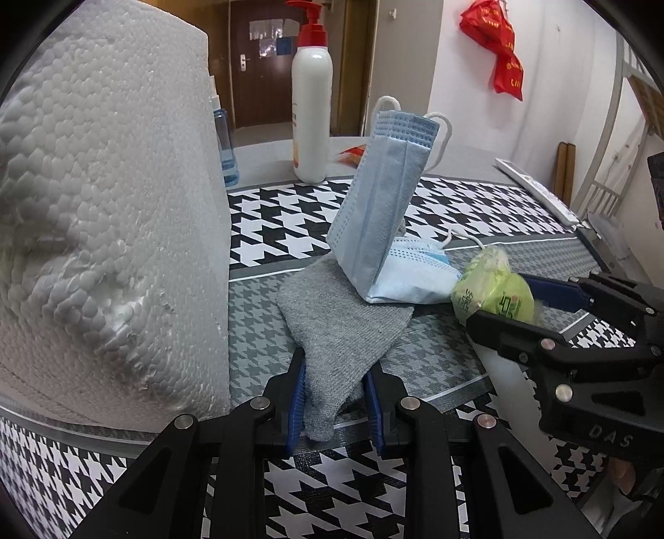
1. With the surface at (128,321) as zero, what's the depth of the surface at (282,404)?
1.5 in
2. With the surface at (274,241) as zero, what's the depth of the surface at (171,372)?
-5.2 in
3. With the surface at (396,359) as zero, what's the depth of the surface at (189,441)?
-3.1 in
